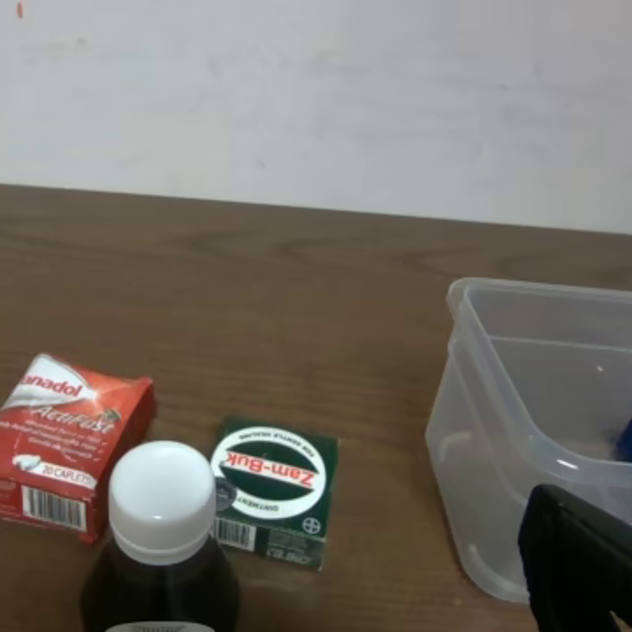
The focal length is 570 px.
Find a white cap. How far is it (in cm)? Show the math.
Position in the image: (160, 485)
Endpoints: (162, 441), (162, 564)
Span in pixels = 564 - 441 = 123 px
True span: about 3.4 cm
Distance = focal length * true span / span in pixels = 570 * 3.4 / 123 = 15.8 cm
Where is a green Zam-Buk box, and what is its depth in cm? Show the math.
Position in the image: (274, 462)
Endpoints: (258, 553), (283, 429)
Span in pixels = sqrt((283 - 258)^2 + (553 - 429)^2) = 126 px
True span: about 6.2 cm
Distance = focal length * true span / span in pixels = 570 * 6.2 / 126 = 28.0 cm
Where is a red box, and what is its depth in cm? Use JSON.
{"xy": [32, 471], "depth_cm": 25.4}
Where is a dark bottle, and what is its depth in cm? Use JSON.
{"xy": [160, 585], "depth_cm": 16.4}
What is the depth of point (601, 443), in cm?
34.6
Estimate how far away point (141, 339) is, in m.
0.40
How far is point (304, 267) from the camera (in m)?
0.51
